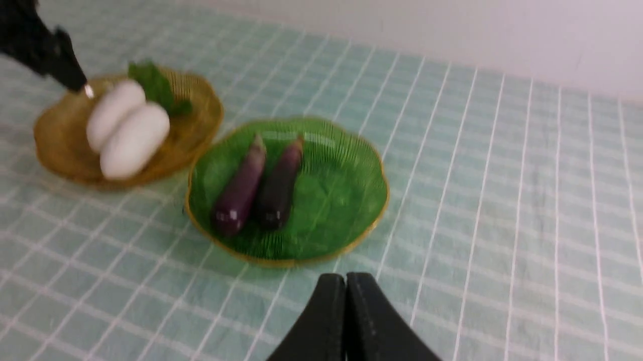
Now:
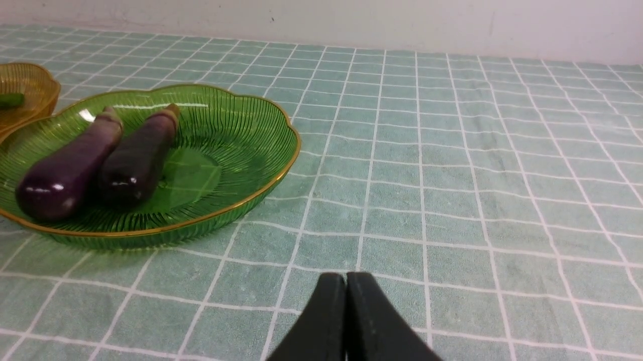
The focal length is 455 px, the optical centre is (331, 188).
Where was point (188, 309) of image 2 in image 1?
hidden
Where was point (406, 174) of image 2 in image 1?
[464, 225]
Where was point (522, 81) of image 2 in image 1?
[590, 132]
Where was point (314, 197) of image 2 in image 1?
[393, 237]
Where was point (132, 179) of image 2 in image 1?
[278, 213]
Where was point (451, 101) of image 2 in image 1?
[520, 145]
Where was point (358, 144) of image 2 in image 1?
[432, 188]
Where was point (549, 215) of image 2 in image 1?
[564, 284]
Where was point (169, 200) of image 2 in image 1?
[295, 224]
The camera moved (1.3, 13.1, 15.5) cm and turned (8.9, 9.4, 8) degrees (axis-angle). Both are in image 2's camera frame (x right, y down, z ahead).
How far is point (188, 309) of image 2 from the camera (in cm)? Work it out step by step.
Match in image 1: hidden, so can't triangulate
Depth ≈ 29.2 cm
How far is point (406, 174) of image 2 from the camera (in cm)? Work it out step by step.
Match in image 1: (464, 225)
Lens distortion: small
With the camera's turn undone = (464, 225) rotated by (-8.9, -9.4, -8) degrees = (397, 281)
Shift in y = 281 − 174 = 107 px
Pixels from centre = 281 − 188 = 93 px
Depth = (focal length × move down − pixels from centre × move ahead) ÷ shift = (455 × 13.1 − 93 × 15.5) ÷ 107 = (5960.5 − 1441.5) ÷ 107 = 4519 ÷ 107 = 42.2 cm
